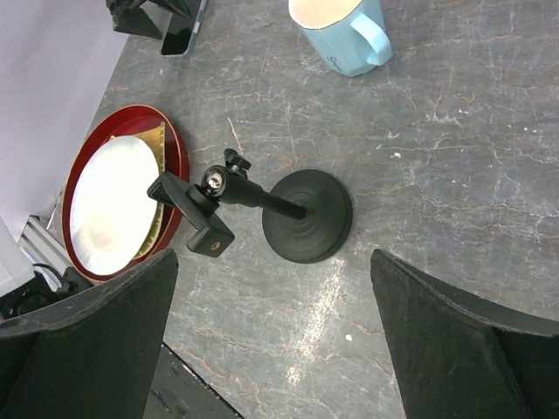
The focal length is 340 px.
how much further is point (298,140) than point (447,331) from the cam 0.35m
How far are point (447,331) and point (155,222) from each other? 0.44m
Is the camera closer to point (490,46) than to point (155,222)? yes
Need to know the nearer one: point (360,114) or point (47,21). point (360,114)
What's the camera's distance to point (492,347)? 0.07m
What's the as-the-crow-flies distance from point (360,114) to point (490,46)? 0.14m
